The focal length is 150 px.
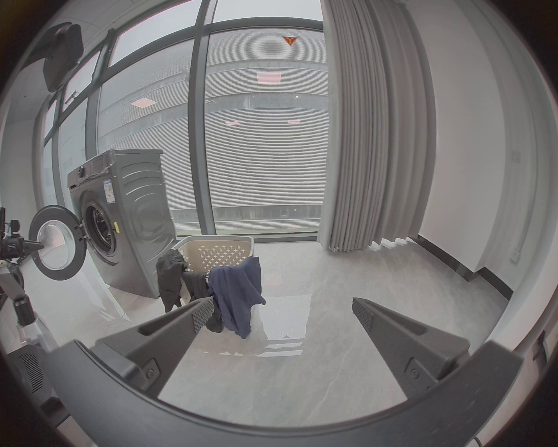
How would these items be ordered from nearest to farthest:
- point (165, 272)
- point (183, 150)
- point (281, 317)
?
point (165, 272), point (281, 317), point (183, 150)

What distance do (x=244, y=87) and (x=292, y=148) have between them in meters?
0.64

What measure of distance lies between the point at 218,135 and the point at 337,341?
5.031 feet

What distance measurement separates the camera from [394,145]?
897 millimetres

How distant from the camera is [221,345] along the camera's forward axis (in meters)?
0.51

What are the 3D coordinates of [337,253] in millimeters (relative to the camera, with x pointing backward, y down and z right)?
(-1190, 249, 473)

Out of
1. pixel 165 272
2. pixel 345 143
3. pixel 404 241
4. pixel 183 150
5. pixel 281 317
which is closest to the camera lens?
pixel 165 272

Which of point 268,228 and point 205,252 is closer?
point 205,252

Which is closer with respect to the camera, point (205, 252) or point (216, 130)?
point (205, 252)

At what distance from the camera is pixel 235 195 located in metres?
1.27

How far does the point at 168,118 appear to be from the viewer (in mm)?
936

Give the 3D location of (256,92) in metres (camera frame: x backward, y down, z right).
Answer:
(-0.944, -1.016, -0.188)

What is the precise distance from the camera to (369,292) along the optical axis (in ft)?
2.51

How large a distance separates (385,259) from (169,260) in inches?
55.61

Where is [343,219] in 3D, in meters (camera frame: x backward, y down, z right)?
(-1.082, -0.023, 0.477)

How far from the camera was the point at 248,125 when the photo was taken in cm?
105.5

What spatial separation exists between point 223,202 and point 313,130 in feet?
3.22

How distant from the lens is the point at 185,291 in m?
0.50

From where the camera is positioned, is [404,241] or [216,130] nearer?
[216,130]

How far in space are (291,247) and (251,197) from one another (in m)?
0.56

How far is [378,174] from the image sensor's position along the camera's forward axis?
97.1 centimetres

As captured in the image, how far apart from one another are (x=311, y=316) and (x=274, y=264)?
480 mm

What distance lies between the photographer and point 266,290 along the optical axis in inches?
32.78
